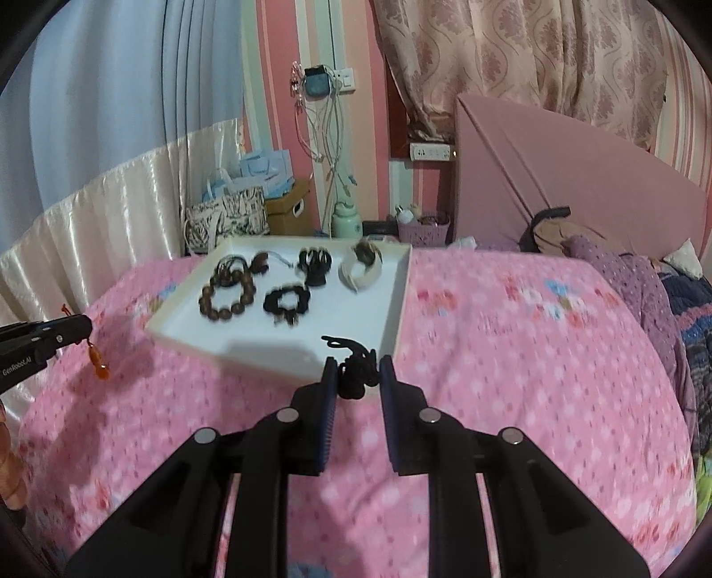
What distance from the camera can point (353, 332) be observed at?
317mm

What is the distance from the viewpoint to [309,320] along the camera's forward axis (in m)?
0.34

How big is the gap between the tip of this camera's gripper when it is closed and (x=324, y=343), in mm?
185

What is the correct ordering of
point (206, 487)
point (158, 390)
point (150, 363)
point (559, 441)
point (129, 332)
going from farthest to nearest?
point (129, 332) > point (150, 363) > point (158, 390) > point (559, 441) > point (206, 487)

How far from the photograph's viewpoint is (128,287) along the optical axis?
0.42 meters

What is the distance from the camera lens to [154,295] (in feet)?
1.26

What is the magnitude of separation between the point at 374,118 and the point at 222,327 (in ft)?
2.81

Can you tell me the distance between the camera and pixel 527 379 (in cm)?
23.7

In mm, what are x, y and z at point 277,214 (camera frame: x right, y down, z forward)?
(-248, -238, 811)

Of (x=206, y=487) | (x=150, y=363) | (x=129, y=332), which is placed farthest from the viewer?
(x=129, y=332)

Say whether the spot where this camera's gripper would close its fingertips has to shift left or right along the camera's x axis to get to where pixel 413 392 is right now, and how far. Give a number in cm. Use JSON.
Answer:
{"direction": "right", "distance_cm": 1.9}

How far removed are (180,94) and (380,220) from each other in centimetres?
86.3

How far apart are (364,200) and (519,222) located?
60.4 cm

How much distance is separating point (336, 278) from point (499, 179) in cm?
74.1

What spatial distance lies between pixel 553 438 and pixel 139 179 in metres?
0.82

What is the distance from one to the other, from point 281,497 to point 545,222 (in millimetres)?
1068

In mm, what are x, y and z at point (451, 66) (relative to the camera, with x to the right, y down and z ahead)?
(316, -754, 645)

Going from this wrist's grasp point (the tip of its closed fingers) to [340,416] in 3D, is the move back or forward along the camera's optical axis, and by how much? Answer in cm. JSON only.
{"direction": "forward", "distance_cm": 10.9}

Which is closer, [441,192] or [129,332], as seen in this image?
[129,332]

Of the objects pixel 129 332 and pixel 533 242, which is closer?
pixel 129 332

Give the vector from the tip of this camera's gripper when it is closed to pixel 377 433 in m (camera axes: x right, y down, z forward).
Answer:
(0.017, 0.091, 0.093)

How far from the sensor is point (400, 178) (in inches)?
38.20

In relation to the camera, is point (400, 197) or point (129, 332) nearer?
point (129, 332)

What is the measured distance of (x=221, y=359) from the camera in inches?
10.29

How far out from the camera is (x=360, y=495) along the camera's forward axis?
177 mm

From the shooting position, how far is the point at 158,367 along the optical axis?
11.12 inches

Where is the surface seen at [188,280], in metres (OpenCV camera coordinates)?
(-0.264, -0.017, 0.372)
